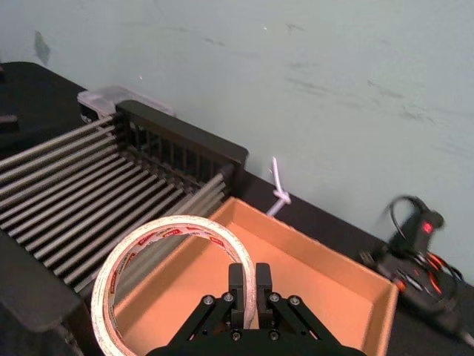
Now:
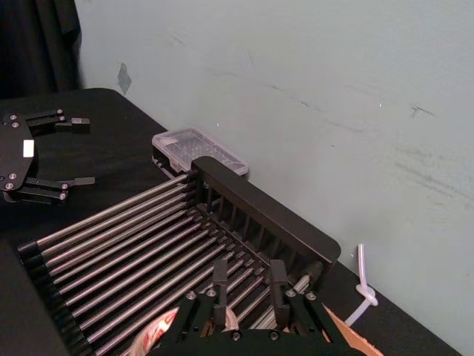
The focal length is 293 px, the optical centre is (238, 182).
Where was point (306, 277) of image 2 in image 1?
[220, 174]
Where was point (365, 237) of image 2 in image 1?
[276, 150]
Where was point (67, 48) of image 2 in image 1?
out of view
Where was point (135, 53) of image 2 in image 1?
[47, 18]
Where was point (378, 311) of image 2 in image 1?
[291, 207]
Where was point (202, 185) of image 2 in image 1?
[129, 127]
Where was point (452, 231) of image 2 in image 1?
[332, 126]
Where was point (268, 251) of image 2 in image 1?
[193, 170]
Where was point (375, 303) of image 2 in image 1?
[289, 202]
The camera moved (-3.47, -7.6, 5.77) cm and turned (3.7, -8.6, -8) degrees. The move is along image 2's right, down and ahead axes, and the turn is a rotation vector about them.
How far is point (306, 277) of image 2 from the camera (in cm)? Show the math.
Same point in image 1: (220, 174)
Lens distortion: small
Without the rotation = (220, 174) rotated by (-3.7, 8.6, 8) degrees = (264, 194)
Disparity in y = 194 − 277 = -83 px
Pixels from centre = 194 − 182 = 12 px
Depth = (focal length × move down − pixels from centre × move ahead) ÷ disparity = (293 × (-7.6) − 12 × 5.77) ÷ (-83) = (-2226.8 − 69.24) ÷ (-83) = -2296.04 ÷ (-83) = 27.7 cm
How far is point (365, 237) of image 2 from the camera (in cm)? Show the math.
Same point in image 1: (276, 150)
Lens distortion: small
Without the rotation = (276, 150) rotated by (-3.7, 8.6, 8) degrees = (324, 177)
Disparity in y = 177 − 237 = -60 px
Pixels from centre = 177 − 182 = -5 px
Depth = (focal length × move down − pixels from centre × move ahead) ÷ disparity = (293 × (-7.6) − (-5) × 5.77) ÷ (-60) = (-2226.8 − (-28.85)) ÷ (-60) = -2197.95 ÷ (-60) = 36.6 cm
